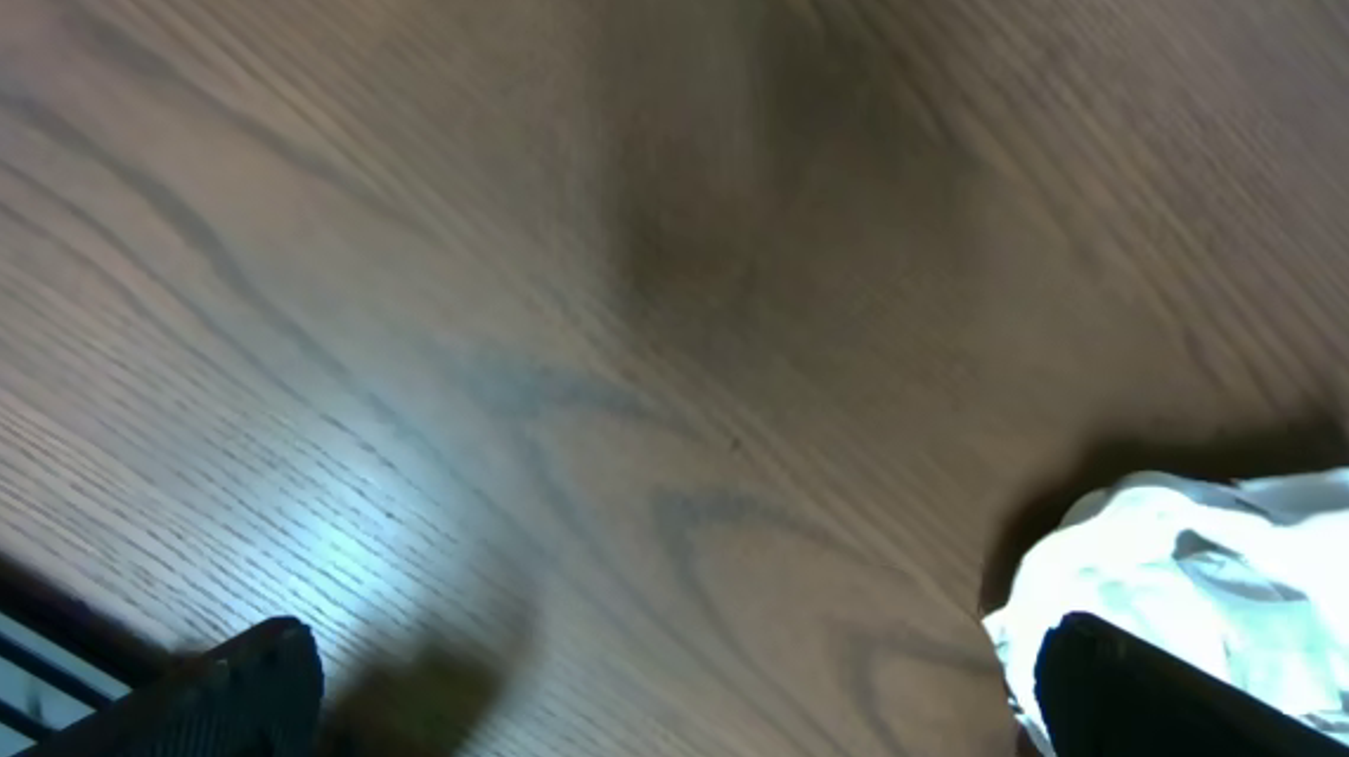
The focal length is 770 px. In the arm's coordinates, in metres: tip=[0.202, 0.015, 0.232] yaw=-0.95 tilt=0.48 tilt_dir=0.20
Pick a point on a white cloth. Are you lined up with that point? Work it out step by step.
White cloth: at (1262, 573)
Where the gripper would land: (561, 451)
Offset right in the picture ≈ 0.314 m
Offset up in the picture ≈ -0.055 m
Picture right, in the arm's axes = (cos(yaw), sin(yaw)) = (cos(-0.95), sin(-0.95)) = (0.582, -0.813)
Picture up, in the arm's axes = (-sin(yaw), cos(yaw)) = (0.813, 0.582)
Move = offset right × picture right + offset up × picture up = 0.314 × (0.582, -0.813) + (-0.055) × (0.813, 0.582) = (0.138, -0.287) m
New position = tip + move = (0.202, 0.015) + (0.138, -0.287) = (0.340, -0.272) m
Length of the move = √(0.138² + (-0.287)²) = 0.318 m
Lined up (within 0.02 m)? 0.318 ≥ 0.02, so no
